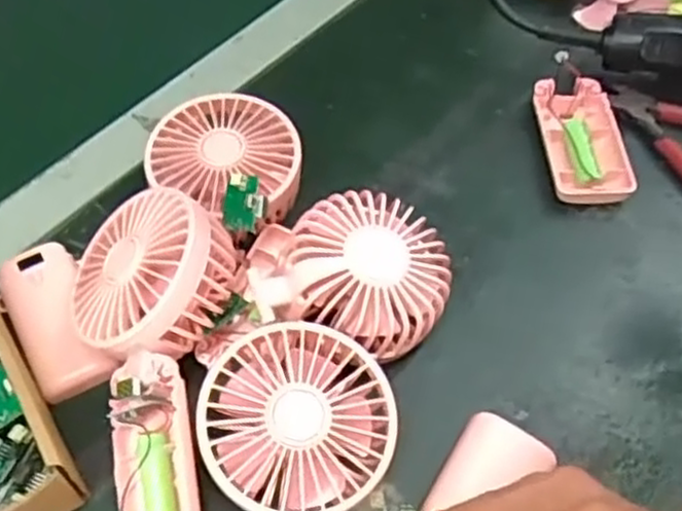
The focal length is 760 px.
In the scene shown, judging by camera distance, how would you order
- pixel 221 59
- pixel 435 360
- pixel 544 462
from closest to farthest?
pixel 544 462 < pixel 435 360 < pixel 221 59

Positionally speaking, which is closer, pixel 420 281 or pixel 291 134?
pixel 420 281

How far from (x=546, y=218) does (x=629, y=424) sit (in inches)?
4.99

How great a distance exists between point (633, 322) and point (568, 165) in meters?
0.102

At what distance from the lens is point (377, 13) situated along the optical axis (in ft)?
1.773

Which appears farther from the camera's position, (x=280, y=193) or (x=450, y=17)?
(x=450, y=17)

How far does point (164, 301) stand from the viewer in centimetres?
34.5

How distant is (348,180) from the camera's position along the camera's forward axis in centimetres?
49.2

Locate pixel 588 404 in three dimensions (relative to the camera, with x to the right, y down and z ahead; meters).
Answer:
(0.126, 0.076, 0.399)

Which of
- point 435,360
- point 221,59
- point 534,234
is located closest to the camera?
point 435,360

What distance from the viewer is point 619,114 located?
498mm

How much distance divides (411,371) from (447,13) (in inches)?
11.41

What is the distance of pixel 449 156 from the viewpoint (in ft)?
1.600

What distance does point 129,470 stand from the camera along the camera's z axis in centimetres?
35.1

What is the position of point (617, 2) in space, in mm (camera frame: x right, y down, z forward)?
(189, -173, 543)

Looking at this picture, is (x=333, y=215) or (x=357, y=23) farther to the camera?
(x=357, y=23)

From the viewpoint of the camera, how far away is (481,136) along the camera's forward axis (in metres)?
0.503

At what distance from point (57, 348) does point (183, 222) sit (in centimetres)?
10.5

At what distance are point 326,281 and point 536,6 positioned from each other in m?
0.292

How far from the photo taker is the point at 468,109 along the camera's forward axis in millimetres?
518

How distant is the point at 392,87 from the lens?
0.523 m

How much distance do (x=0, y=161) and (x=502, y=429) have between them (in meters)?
0.791

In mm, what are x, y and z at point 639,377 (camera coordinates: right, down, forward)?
(153, 63, 407)
